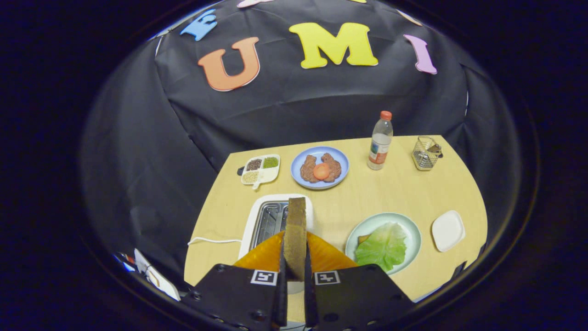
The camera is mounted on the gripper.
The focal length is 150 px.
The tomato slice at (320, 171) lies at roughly 19.8 in from the camera.
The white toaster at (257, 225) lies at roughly 9.5 in from the camera.
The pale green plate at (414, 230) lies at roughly 10.4 in from the camera.
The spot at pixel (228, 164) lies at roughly 26.9 in from the camera.
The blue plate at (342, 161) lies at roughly 21.1 in from the camera.
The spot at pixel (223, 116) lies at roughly 26.1 in from the camera.
